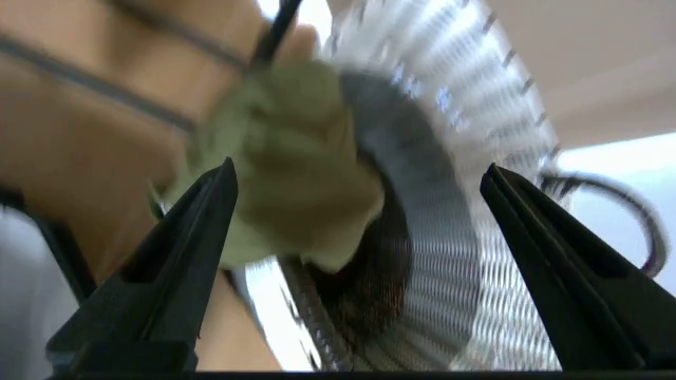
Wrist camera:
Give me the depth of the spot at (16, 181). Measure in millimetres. 503 mm
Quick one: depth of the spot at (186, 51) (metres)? 0.602 m
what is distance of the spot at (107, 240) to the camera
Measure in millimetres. 552 mm
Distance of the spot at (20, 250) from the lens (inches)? 13.3 in
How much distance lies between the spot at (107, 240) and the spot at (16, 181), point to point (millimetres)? 149 mm
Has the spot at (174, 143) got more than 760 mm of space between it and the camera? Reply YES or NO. NO
